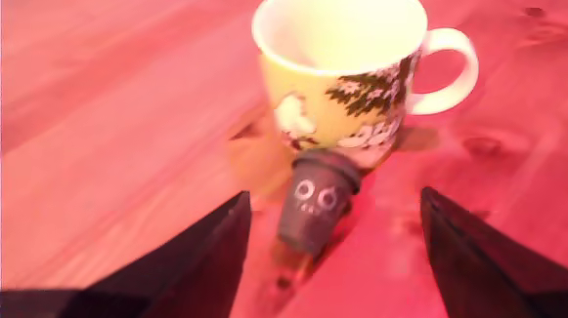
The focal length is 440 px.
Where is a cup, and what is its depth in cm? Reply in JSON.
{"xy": [342, 38], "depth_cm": 25.9}
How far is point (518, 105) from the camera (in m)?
0.276
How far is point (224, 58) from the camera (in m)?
0.328
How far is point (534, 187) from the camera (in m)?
0.233
